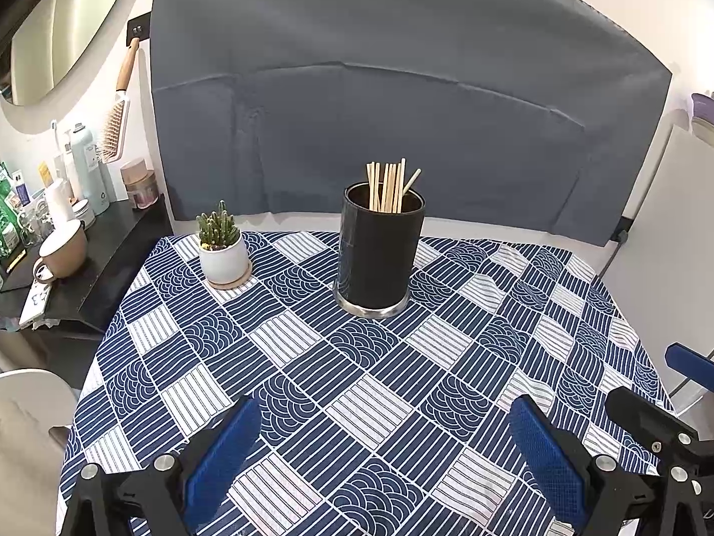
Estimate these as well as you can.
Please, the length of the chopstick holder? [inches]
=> A ruler laid along the chopstick holder would read about 8.6 in.
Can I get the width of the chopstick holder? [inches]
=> The breadth of the chopstick holder is about 3.9 in.
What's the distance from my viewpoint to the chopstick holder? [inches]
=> The distance between the lens and the chopstick holder is 14.4 in.
